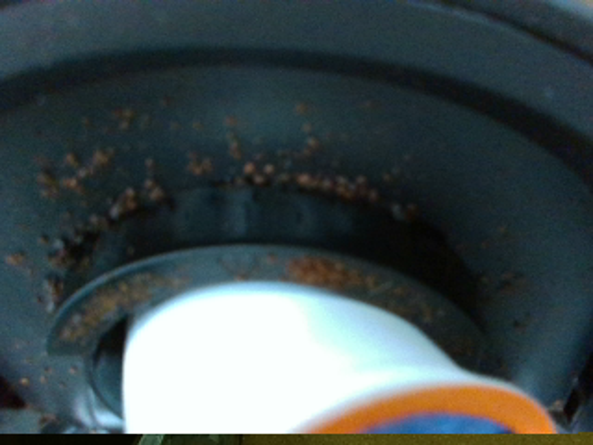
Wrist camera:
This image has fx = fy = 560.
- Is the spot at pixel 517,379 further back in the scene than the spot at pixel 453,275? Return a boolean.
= true
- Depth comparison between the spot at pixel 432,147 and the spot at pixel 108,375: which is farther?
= spot at pixel 108,375
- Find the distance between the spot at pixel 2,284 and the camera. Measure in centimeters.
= 7.6
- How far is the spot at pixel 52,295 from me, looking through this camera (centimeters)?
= 7.8
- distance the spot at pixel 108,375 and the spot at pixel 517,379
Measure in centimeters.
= 6.2
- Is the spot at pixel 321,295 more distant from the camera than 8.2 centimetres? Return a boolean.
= false
